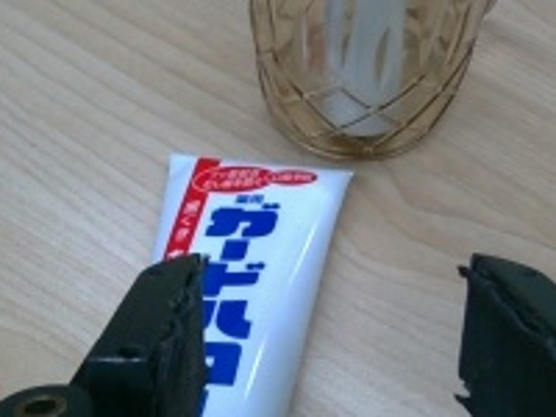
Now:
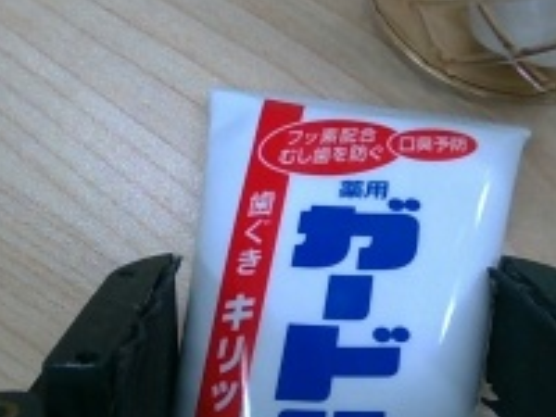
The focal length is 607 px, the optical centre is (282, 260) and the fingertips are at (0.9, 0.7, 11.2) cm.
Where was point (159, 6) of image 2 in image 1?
[145, 114]
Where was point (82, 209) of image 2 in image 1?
[93, 225]
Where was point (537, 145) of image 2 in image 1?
[365, 183]
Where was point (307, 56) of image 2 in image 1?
[230, 139]
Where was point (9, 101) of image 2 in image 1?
[54, 167]
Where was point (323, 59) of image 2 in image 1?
[240, 140]
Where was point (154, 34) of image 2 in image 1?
[141, 129]
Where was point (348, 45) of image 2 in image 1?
[256, 132]
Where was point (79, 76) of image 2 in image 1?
[95, 152]
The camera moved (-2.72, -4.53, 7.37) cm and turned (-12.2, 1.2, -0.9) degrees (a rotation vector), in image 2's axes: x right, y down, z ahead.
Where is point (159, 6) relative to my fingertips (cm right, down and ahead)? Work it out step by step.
In image 1: (145, 114)
Lens distortion: small
Corrected for the turn = (145, 114) rotated by (12.2, -1.2, 0.9) degrees = (124, -36)
Parallax in y = -36 - 6 = -42 px
Pixels from centre = -36 - 260 = -296 px
Depth = (focal length * move down - pixels from centre * move ahead) / parallax = (607 * (-4.53) - (-296) * 7.37) / (-42) = (-2749.71 - (-2181.52)) / (-42) = -568.19 / (-42) = 13.5 cm
Right of the camera = (x - centre x) * depth / focal length = (159 - 282) * 13.5 / 607 = -2.7 cm
Down from the camera = (y - centre y) * depth / focal length = (6 - 260) * 13.5 / 607 = -5.6 cm
From the fingertips = (right, down, depth) - fingertips = (-2.7, -5.6, 13.5) - (0.9, 0.7, 11.2) = (-3.6, -6.3, 2.3) cm
If I closed now, would that point be between the fingertips? no
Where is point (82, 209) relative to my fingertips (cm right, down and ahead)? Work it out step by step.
In image 1: (93, 225)
Lens distortion: small
Corrected for the turn = (93, 225) rotated by (12.2, -1.2, 0.9) degrees = (73, 88)
Parallax in y = 88 - 209 = -121 px
Pixels from centre = 88 - 260 = -172 px
Depth = (focal length * move down - pixels from centre * move ahead) / parallax = (607 * (-4.53) - (-172) * 7.37) / (-121) = (-2749.71 - (-1267.64)) / (-121) = -1482.07 / (-121) = 12.2 cm
Right of the camera = (x - centre x) * depth / focal length = (82 - 282) * 12.2 / 607 = -4.0 cm
Down from the camera = (y - centre y) * depth / focal length = (209 - 260) * 12.2 / 607 = -1.0 cm
From the fingertips = (right, down, depth) - fingertips = (-4.0, -1.0, 12.2) - (0.9, 0.7, 11.2) = (-4.9, -1.7, 1.0) cm
If I closed now, would that point be between the fingertips? maybe
